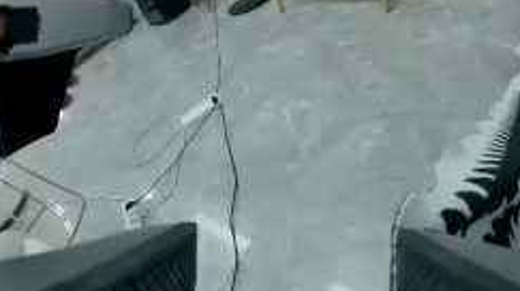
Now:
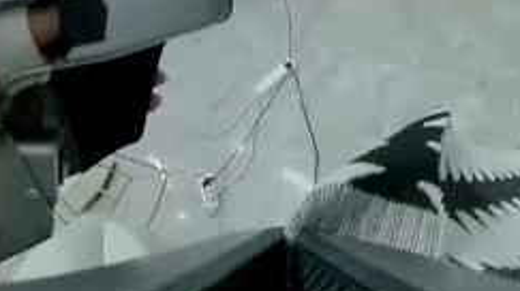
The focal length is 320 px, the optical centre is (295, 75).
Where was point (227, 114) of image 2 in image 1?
[152, 144]
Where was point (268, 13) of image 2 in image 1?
[196, 52]
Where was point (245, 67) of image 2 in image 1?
[171, 100]
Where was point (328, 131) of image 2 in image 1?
[249, 157]
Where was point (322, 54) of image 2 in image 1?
[246, 91]
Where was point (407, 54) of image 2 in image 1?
[323, 92]
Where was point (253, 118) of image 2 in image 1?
[178, 147]
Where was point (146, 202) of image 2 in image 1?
[64, 229]
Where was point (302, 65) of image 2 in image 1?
[228, 100]
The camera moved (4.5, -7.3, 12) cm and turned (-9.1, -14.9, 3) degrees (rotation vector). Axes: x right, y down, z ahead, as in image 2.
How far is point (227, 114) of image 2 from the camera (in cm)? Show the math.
In image 1: (152, 144)
Lens distortion: too large to triangulate
Depth ≈ 147.4 cm
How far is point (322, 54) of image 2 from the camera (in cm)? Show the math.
In image 1: (246, 91)
Lens distortion: small
Without the rotation = (246, 91) rotated by (9.1, 14.9, -3) degrees = (329, 40)
Parallax in y = 40 - 54 = -14 px
Pixels from centre = 40 - 75 = -35 px
Depth = (focal length · move down - pixels from centre · move ahead) / parallax = (320 · (-7.3) - (-35) · 12) / (-14) = (-2336 - (-420)) / (-14) = -1916 / (-14) = 136.9 cm
